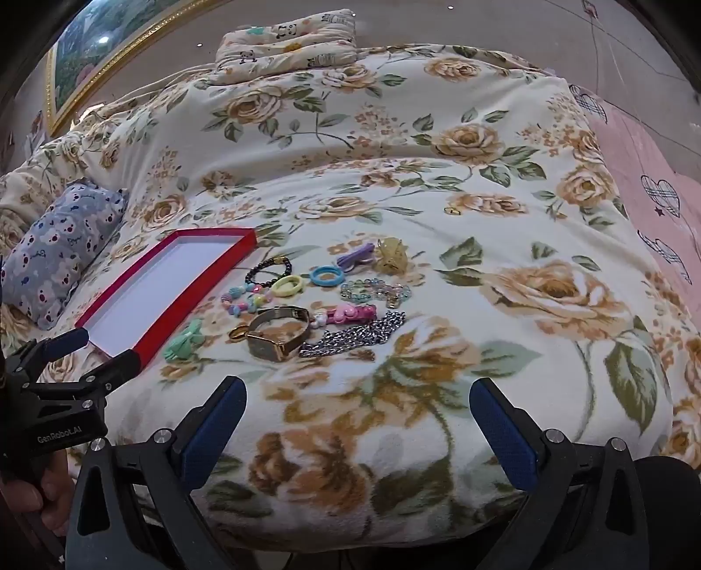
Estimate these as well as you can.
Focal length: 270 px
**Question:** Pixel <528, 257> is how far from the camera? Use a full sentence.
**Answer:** Pixel <528, 257> has a depth from the camera of 11.3 in.

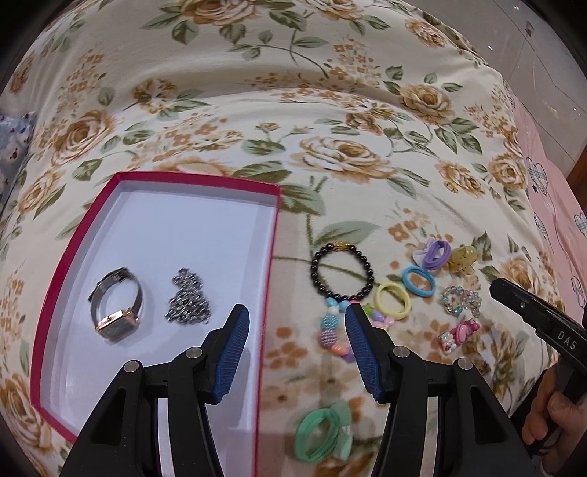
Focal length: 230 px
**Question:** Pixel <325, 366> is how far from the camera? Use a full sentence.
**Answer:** Pixel <325, 366> has a depth from the camera of 6.2 in.

